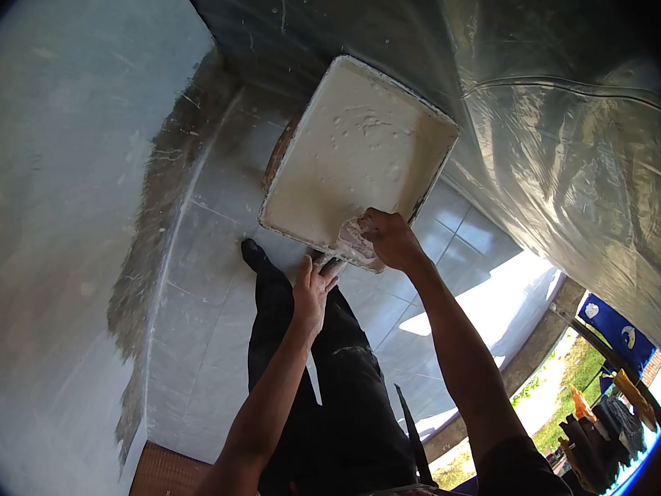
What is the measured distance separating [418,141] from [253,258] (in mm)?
734

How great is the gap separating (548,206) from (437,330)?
46.3 centimetres

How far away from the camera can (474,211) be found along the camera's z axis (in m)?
1.14

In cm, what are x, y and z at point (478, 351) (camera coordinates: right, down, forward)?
(20.8, 14.1, 28.7)

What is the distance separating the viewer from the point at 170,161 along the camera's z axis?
57.0cm

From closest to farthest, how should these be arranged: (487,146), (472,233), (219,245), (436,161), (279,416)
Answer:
(279,416)
(487,146)
(436,161)
(219,245)
(472,233)

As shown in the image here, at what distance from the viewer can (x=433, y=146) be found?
48.0 cm

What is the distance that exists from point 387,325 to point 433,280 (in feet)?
3.14

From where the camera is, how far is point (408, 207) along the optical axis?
19.54 inches

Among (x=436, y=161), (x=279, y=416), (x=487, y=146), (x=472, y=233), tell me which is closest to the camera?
(x=279, y=416)

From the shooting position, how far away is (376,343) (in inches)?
49.26

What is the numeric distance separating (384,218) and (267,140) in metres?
0.67

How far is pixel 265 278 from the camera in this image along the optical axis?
0.85 metres

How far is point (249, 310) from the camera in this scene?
3.525ft

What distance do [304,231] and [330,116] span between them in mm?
226

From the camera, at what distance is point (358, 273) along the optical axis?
1.11m

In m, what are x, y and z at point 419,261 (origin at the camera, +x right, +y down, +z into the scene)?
(0.130, 0.019, 0.357)

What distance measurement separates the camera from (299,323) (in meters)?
0.39

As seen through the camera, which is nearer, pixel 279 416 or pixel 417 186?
pixel 279 416

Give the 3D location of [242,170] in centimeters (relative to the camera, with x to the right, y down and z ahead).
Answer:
(-33.0, -29.6, 89.4)

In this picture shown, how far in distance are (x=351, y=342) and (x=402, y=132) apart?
590 mm

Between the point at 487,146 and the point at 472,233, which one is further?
the point at 472,233
